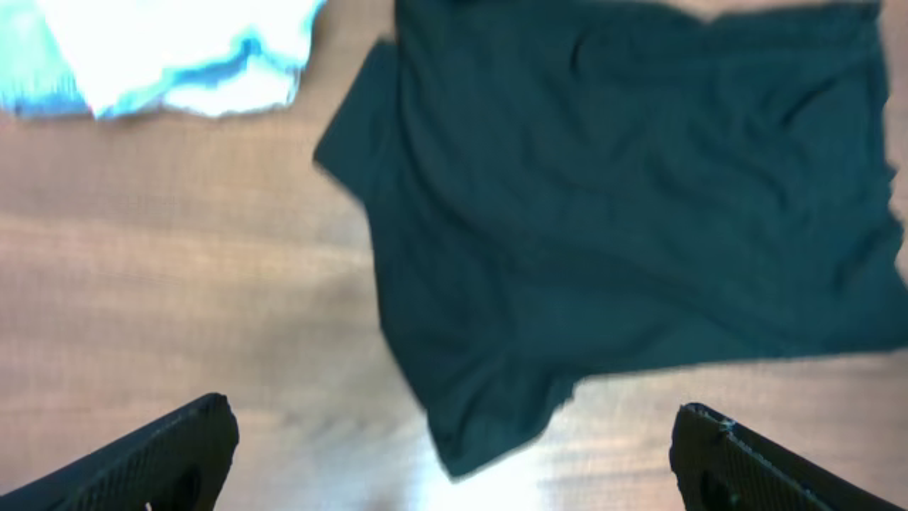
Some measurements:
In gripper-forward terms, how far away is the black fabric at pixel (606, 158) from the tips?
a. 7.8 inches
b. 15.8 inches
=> b
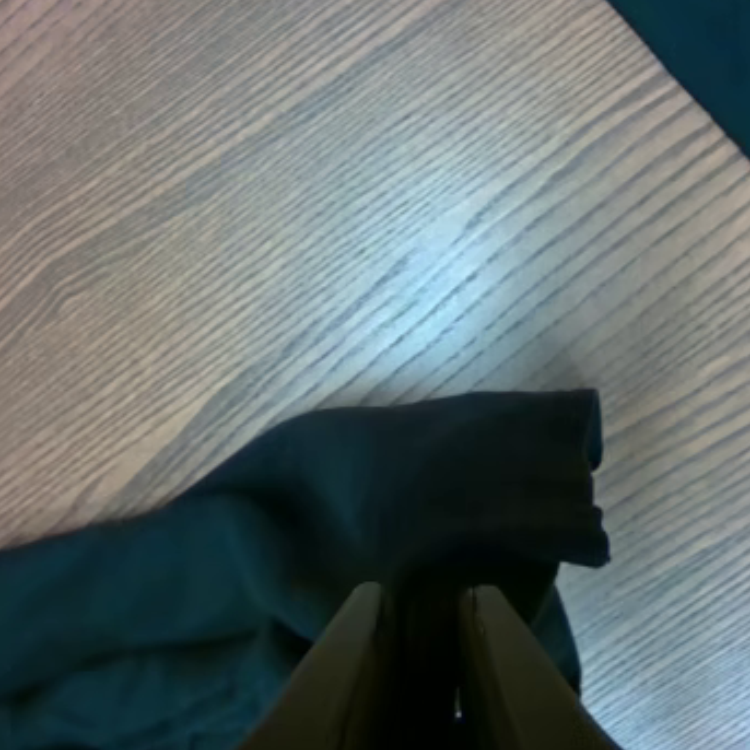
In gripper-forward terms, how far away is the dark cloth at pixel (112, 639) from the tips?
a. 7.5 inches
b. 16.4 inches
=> a
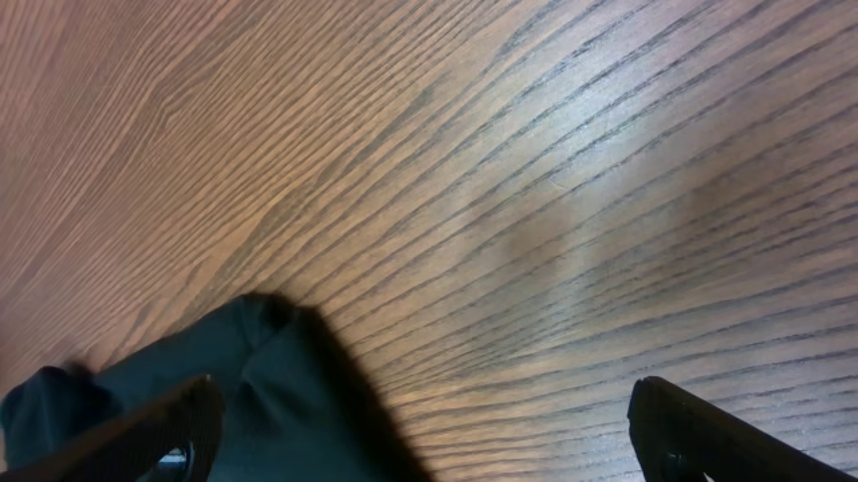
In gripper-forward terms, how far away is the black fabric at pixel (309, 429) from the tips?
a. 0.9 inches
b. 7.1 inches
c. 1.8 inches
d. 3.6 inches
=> d
